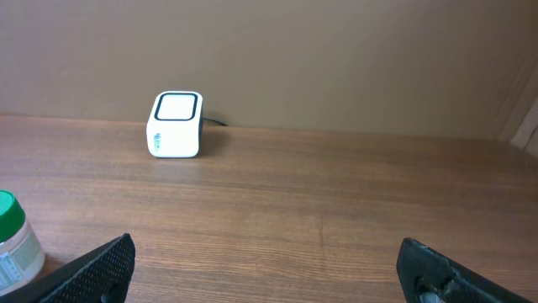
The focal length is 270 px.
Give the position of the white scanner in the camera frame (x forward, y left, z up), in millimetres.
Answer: (479, 162, 49)
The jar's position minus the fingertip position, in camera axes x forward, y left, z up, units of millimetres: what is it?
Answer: (142, 214, -53)
